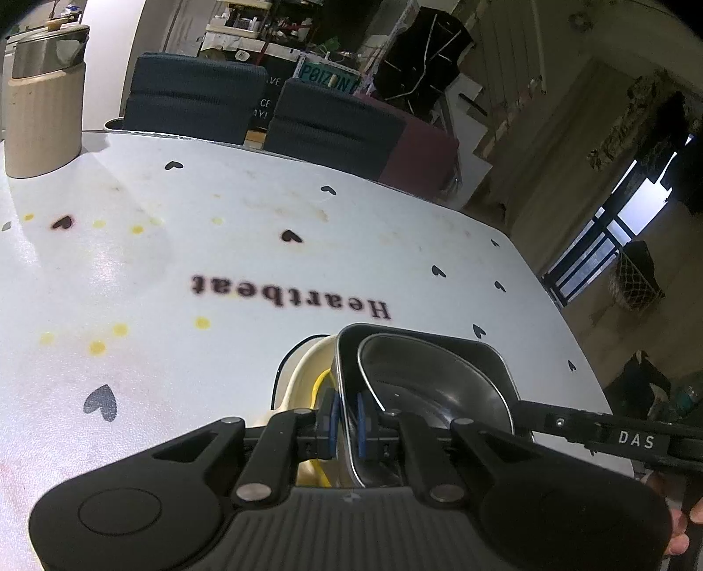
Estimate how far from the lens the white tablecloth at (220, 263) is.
Approximately 30.8 centimeters.
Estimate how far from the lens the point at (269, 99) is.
Approximately 152.8 centimeters.
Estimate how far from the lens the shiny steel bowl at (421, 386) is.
Approximately 19.4 centimeters.
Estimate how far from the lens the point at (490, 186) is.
Approximately 256.8 centimeters.
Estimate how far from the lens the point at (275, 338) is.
Approximately 28.3 centimeters.
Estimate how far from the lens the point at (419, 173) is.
Approximately 184.8 centimeters.
